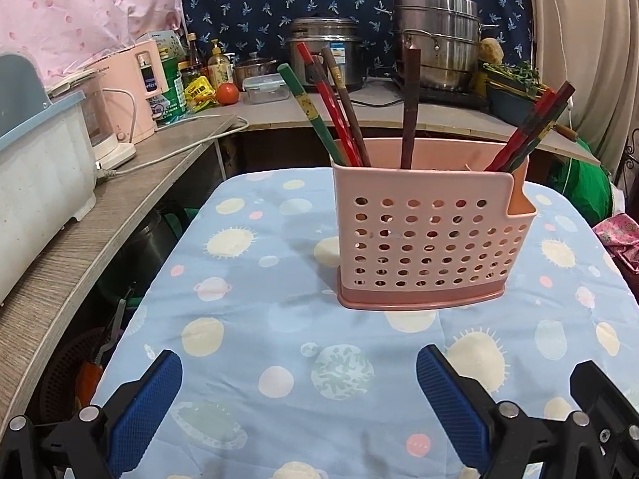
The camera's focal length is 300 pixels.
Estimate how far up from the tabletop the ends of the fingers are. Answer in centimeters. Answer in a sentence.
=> The tips are 11.5 cm up.
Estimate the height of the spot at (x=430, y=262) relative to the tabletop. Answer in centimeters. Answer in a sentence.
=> It's 5.8 cm up.
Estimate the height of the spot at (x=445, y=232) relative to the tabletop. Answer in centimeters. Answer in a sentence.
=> Its height is 9.0 cm.
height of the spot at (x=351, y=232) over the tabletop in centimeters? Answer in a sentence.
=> It's 8.7 cm up.
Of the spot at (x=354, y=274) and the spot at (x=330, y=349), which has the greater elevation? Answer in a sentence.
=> It's the spot at (x=354, y=274).
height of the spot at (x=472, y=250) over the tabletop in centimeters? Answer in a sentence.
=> Its height is 7.0 cm.
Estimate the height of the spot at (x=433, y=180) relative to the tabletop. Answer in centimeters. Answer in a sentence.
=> Its height is 13.6 cm.
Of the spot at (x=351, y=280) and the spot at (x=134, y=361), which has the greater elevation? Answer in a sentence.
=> It's the spot at (x=351, y=280).
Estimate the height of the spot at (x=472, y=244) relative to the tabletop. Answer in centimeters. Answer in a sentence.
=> Its height is 7.5 cm.
